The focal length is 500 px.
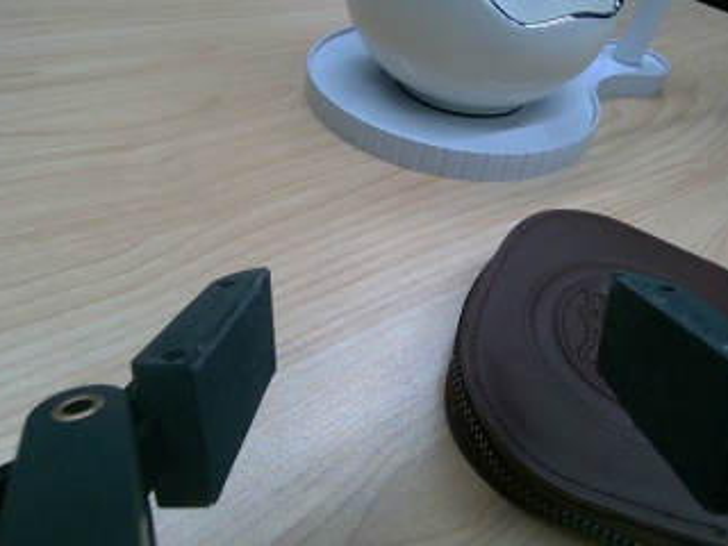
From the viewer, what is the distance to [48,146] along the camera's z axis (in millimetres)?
219

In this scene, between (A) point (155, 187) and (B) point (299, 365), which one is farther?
(A) point (155, 187)

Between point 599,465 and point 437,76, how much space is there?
0.17 m

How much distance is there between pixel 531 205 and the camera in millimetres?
226

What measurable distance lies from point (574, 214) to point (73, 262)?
0.581ft

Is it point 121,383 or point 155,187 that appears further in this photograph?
point 155,187

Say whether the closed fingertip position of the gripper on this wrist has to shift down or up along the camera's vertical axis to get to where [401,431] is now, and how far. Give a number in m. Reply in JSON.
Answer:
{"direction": "down", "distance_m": 0.038}

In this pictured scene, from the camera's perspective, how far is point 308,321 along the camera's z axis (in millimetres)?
167

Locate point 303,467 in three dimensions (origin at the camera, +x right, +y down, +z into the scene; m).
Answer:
(-0.016, 0.052, 0.133)

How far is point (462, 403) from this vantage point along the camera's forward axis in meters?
0.13

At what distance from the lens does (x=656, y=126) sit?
0.29m

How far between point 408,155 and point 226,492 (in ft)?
0.54

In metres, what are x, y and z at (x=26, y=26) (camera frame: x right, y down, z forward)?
(-0.199, -0.146, 0.300)

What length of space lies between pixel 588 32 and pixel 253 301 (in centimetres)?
19.9

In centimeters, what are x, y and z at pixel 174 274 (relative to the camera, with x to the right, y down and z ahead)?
(-6.6, 0.0, 17.6)

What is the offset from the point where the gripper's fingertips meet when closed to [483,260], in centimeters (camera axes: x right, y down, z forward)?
(3.3, -1.3, 8.4)

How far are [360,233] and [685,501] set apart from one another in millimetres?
137

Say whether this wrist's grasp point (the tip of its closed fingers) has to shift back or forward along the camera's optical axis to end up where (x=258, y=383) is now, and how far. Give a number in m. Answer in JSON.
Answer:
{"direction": "back", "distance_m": 0.020}

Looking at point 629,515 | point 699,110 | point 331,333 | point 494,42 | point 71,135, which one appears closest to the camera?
point 629,515

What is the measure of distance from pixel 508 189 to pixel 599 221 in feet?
0.21

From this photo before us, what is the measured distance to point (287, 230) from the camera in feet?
0.65

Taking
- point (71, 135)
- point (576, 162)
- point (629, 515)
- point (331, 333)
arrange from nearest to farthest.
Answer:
1. point (629, 515)
2. point (331, 333)
3. point (71, 135)
4. point (576, 162)

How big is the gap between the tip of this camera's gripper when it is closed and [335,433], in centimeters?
5.3

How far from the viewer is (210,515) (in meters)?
0.12

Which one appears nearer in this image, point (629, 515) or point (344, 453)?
point (629, 515)

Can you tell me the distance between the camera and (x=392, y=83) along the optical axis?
26.8 cm

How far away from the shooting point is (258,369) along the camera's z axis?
0.303ft
